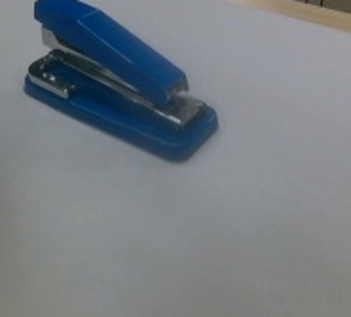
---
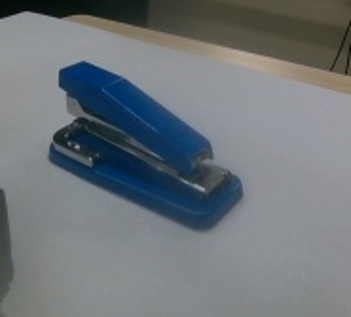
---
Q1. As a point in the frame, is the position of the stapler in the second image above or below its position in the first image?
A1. Below

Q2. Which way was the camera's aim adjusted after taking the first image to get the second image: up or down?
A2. Up

